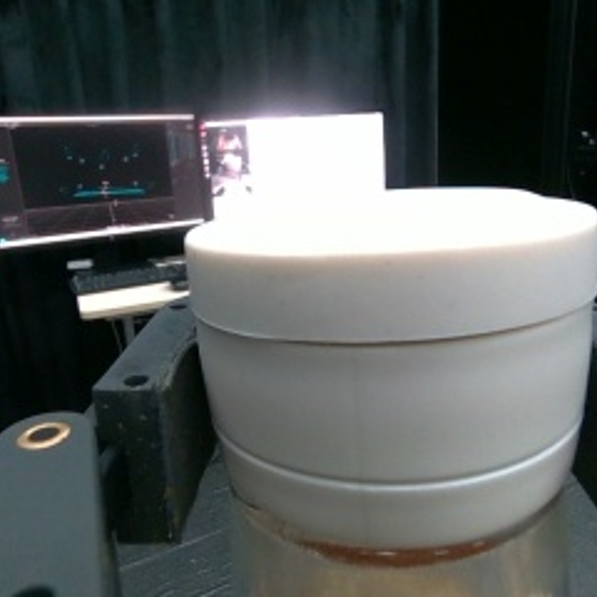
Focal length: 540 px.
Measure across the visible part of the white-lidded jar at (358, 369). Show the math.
Physical span ≈ 5.0 cm
Opposite edges: (205, 369), (585, 369)
Apparent span = 585 − 205 = 380 px
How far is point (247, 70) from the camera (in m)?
1.762
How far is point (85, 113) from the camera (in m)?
1.502
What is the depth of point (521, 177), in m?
1.500
